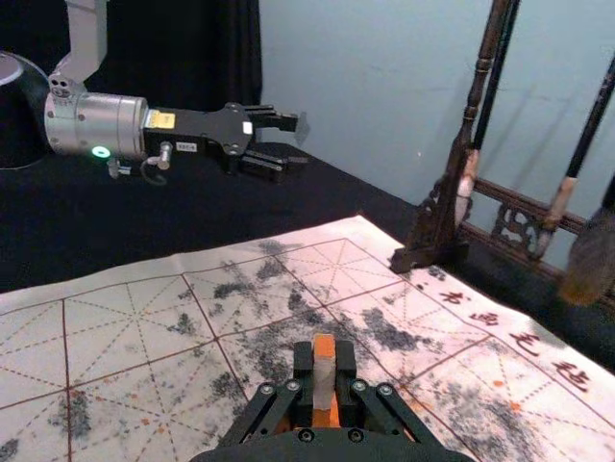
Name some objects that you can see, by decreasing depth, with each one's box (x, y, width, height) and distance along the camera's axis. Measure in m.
- calligraphy brush: [455, 0, 66, 226], 0.347 m
- calligraphy brush: [531, 54, 84, 205], 0.276 m
- calligraphy brush: [559, 174, 56, 132], 0.248 m

